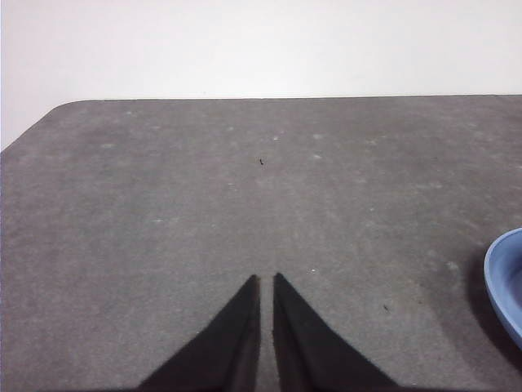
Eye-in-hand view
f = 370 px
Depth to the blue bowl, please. 30.4 centimeters.
